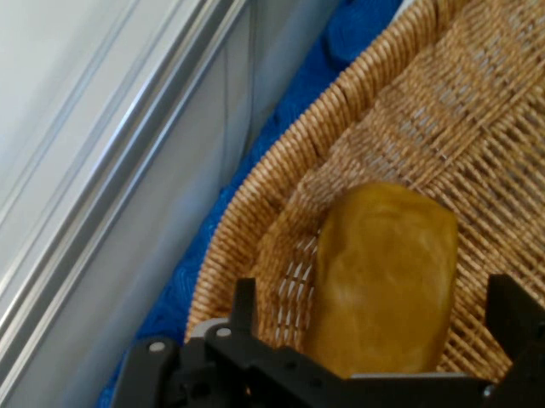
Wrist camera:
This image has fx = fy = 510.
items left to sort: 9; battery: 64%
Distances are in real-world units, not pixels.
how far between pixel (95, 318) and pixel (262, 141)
~10.1 inches
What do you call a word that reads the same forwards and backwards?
A palindrome
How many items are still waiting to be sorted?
9 items
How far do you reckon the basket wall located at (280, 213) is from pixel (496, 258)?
~4.0 inches
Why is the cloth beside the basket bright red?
It's actually blue, not red.
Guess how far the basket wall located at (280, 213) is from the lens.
~8.2 inches
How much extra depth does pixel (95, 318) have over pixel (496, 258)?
~11.5 inches
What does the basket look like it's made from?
It seems to be made of woven wicker or a similar fibre.
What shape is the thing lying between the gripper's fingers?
It is a rounded, slightly oblong block.
